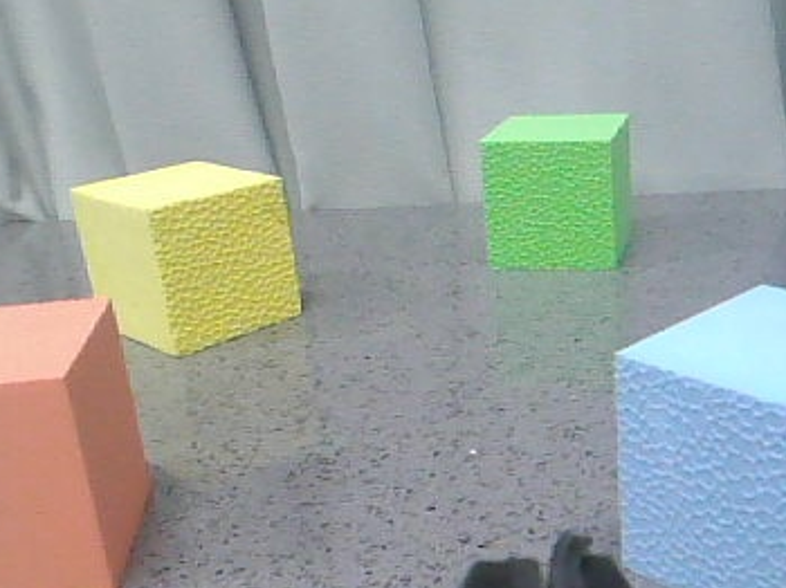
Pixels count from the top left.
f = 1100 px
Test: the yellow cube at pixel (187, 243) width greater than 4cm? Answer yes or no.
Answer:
yes
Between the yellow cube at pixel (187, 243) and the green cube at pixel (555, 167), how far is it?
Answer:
~16.3cm
